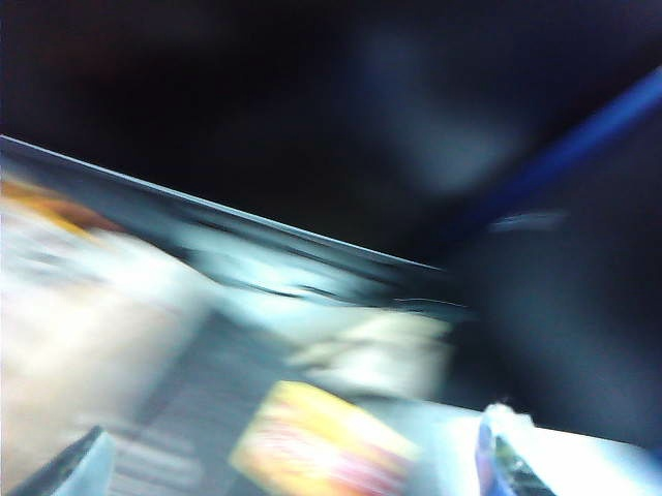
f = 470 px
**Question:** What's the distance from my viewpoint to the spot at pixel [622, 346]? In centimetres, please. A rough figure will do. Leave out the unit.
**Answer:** 45

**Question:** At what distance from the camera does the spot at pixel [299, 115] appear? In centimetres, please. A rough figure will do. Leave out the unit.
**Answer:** 38

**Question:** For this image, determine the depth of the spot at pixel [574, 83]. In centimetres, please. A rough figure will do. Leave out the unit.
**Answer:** 35

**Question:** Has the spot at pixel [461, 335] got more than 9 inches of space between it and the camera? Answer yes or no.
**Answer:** Yes

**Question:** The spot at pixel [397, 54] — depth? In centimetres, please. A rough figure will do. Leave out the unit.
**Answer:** 33

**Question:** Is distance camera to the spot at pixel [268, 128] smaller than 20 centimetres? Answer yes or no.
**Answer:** No

